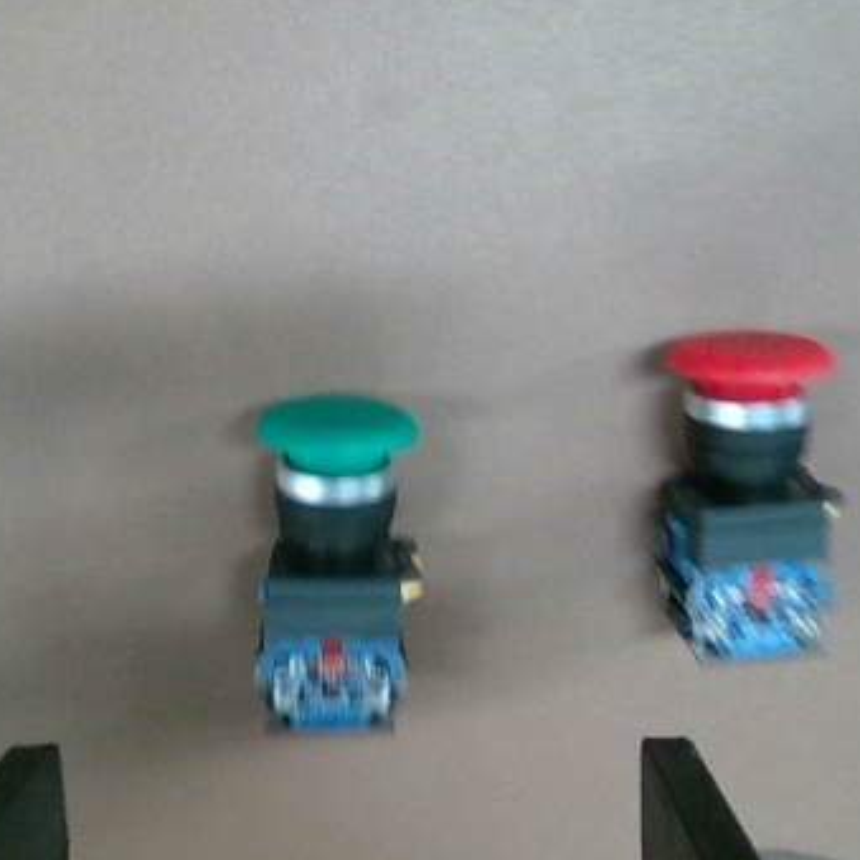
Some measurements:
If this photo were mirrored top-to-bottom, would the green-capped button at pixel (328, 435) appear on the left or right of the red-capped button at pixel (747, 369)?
Left.
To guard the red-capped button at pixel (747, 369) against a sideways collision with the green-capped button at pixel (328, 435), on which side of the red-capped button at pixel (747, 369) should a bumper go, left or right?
Left.
